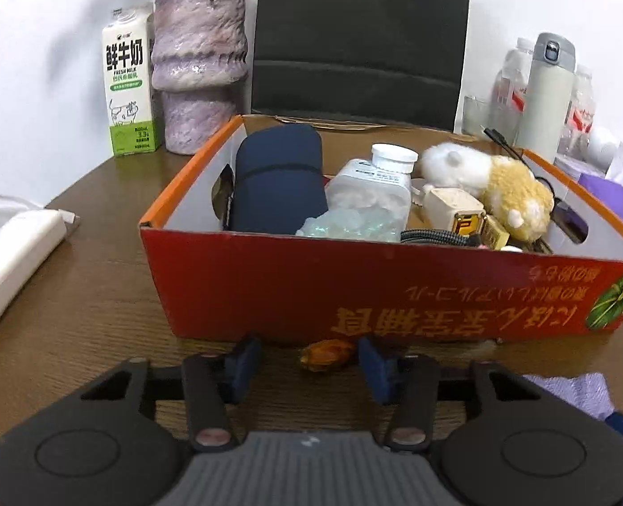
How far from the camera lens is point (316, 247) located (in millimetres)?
128

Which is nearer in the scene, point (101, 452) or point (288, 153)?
point (101, 452)

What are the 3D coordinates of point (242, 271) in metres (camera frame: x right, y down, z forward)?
(-0.028, 0.008, 0.136)

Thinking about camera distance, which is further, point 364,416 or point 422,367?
point 364,416

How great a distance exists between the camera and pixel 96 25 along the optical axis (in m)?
0.394

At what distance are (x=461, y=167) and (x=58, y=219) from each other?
362 mm

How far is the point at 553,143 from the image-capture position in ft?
1.131

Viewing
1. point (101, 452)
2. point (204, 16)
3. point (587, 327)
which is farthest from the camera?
point (204, 16)

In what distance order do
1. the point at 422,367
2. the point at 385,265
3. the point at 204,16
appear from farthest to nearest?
the point at 204,16 > the point at 385,265 > the point at 422,367

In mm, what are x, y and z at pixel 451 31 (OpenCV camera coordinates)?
(164, -260, 302)

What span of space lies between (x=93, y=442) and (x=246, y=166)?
224 mm

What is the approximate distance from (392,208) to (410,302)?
0.351 feet

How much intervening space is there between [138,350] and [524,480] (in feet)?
0.589

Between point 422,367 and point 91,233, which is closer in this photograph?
point 422,367

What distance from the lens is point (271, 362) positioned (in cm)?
16.2

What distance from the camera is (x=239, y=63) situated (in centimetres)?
37.8

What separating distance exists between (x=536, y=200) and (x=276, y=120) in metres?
0.255

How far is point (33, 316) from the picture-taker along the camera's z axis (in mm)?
166

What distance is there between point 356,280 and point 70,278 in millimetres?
209

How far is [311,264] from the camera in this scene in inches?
5.24

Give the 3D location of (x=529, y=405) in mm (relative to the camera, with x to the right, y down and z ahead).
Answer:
(51, 36, 60)

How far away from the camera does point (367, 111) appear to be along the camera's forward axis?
0.376 m

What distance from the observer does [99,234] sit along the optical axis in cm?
25.1
